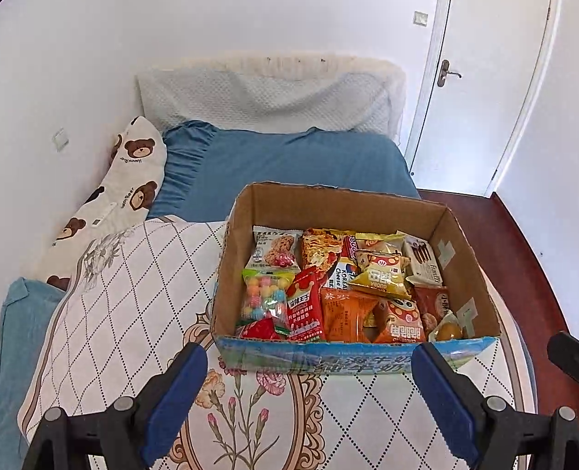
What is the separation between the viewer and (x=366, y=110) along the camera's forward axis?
58.47 inches

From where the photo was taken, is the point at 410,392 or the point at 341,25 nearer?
the point at 410,392

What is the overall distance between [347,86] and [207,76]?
79.1 centimetres

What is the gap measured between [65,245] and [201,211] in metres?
0.59

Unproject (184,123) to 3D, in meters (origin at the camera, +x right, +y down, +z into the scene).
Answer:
(-0.645, -0.694, 1.551)

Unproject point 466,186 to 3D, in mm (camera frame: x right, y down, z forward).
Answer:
(1426, -437, 1954)

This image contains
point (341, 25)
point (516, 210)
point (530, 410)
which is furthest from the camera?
point (516, 210)

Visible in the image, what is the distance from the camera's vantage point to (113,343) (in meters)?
0.35

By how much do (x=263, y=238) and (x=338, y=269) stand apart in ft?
0.42

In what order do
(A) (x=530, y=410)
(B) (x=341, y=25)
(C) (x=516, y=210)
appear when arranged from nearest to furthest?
1. (A) (x=530, y=410)
2. (B) (x=341, y=25)
3. (C) (x=516, y=210)

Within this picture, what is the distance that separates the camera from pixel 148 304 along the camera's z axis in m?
0.39

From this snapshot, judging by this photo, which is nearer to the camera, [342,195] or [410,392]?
[410,392]

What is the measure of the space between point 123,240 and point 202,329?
268 mm

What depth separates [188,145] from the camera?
144.9cm

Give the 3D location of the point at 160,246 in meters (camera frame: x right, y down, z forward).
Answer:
(-0.230, 0.015, 0.465)

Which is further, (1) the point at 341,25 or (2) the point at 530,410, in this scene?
(1) the point at 341,25

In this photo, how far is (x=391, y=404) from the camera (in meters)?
0.29

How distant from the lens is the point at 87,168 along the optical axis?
107.2 centimetres

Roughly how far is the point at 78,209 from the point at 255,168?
871 millimetres

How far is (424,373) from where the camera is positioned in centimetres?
9.1

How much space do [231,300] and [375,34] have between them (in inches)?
63.56

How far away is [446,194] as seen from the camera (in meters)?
1.98

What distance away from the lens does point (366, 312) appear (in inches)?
13.13
